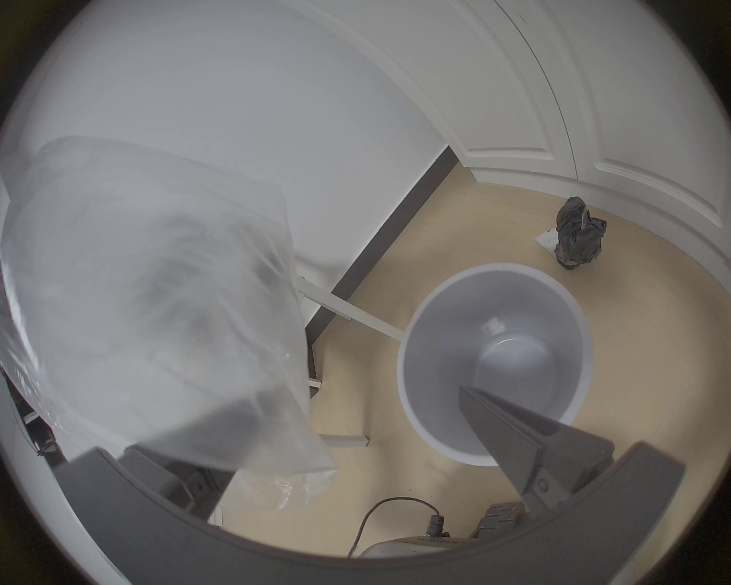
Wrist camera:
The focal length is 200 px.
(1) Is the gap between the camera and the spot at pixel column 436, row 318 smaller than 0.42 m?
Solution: Yes.
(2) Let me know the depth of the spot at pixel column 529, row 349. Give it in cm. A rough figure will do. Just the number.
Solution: 30
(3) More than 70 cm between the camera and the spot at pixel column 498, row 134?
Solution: No.
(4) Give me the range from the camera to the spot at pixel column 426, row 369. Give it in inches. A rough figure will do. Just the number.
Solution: 11
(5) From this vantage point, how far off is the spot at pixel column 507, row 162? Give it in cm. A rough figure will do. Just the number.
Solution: 40
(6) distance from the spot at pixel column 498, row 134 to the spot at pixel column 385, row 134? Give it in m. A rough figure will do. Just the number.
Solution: 0.45
